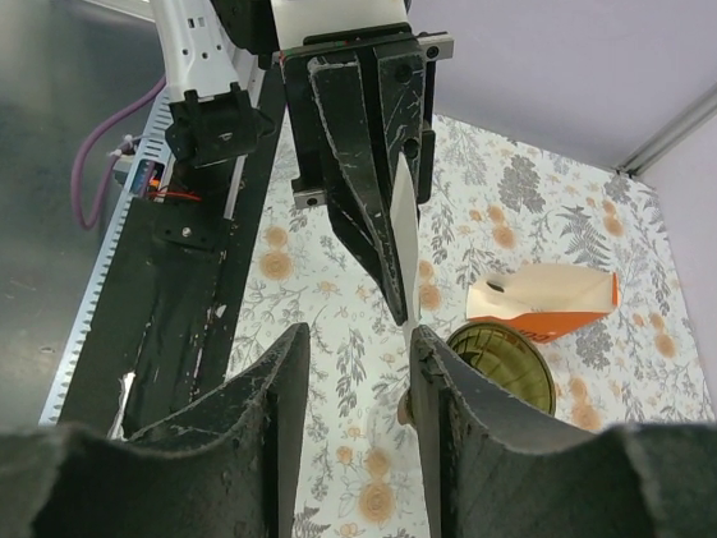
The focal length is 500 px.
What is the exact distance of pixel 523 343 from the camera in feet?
1.371

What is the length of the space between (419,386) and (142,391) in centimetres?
45.2

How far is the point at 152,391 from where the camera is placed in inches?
19.69

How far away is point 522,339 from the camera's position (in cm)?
41.5

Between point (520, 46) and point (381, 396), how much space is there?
590mm

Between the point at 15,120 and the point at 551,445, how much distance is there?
0.705m

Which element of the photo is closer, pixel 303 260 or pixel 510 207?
pixel 303 260

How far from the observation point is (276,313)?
58.4 cm

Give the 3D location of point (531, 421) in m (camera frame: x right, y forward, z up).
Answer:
(0.027, 0.078, -0.024)

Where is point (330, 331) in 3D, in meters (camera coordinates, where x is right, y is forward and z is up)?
(-0.033, 0.595, -0.075)

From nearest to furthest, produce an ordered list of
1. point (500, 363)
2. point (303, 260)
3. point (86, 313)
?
point (500, 363) < point (86, 313) < point (303, 260)

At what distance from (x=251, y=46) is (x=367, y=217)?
16.8cm

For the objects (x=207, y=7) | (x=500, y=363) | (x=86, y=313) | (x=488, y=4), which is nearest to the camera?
(x=500, y=363)

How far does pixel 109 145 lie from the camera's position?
0.614 m

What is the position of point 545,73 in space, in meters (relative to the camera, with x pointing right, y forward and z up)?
(0.311, 0.831, 0.326)

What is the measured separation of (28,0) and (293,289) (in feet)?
1.743

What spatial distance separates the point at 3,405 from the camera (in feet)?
1.490

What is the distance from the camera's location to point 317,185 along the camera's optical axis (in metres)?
0.283

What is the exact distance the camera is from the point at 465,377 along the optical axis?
10.1 centimetres

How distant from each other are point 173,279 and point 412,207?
402 mm

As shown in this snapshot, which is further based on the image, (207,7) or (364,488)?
(364,488)

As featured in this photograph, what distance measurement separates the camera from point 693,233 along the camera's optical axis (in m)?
0.838
